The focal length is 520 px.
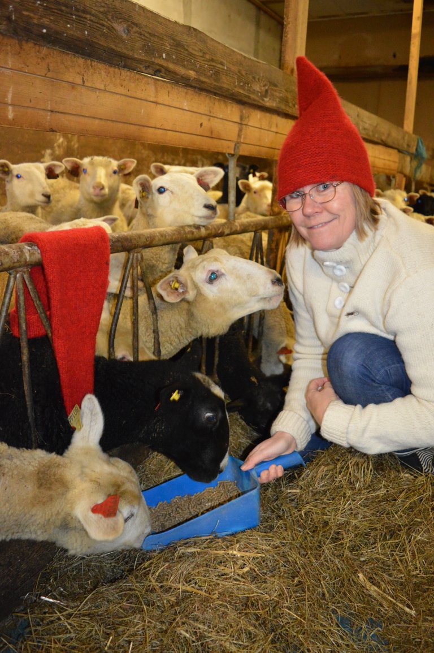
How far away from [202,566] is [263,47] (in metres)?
12.1

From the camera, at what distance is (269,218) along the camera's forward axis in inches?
145

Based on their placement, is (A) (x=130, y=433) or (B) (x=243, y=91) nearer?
(A) (x=130, y=433)

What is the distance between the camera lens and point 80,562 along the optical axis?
2207 mm

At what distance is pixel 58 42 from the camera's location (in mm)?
2186

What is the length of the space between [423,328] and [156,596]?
4.54ft

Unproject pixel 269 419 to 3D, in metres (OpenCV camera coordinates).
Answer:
(0.32, 0.57, 3.17)

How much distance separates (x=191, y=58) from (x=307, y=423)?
6.88 feet

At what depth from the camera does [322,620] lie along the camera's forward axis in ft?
5.79

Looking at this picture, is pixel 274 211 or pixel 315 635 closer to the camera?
pixel 315 635

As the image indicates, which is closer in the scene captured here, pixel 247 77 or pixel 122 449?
pixel 122 449

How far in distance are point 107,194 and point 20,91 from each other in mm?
2276

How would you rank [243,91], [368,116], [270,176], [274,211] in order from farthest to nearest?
1. [270,176]
2. [368,116]
3. [274,211]
4. [243,91]

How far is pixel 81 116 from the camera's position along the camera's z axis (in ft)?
7.99

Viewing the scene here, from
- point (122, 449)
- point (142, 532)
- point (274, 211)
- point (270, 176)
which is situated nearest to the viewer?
point (142, 532)

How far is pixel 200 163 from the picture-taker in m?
9.20

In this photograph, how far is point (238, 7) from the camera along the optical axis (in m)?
10.2

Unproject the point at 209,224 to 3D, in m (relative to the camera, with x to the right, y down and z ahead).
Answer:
(-0.05, -0.62, 3.15)

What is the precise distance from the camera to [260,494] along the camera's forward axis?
245 cm

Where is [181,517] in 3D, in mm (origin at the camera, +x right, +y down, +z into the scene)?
(-168, 891, 2424)

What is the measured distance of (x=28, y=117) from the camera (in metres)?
2.21

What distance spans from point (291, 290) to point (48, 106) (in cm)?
141

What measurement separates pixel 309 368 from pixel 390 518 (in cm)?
78
